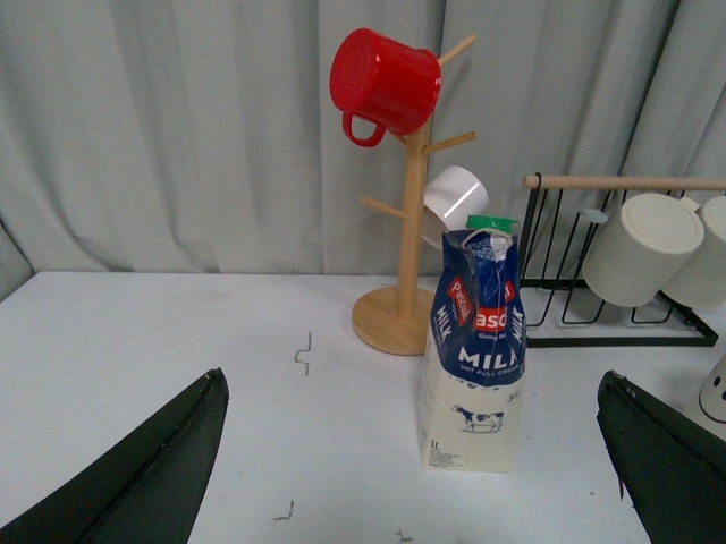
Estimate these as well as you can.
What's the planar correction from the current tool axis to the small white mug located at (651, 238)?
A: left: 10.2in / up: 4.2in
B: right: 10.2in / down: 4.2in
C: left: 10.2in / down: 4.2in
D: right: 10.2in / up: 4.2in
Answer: B
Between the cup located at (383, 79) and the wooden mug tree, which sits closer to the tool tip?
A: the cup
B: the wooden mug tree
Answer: A
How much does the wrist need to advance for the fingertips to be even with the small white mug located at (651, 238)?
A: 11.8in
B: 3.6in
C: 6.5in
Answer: A
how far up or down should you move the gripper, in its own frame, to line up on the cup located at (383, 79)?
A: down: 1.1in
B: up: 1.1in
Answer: B
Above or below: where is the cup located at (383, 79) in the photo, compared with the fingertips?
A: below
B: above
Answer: B
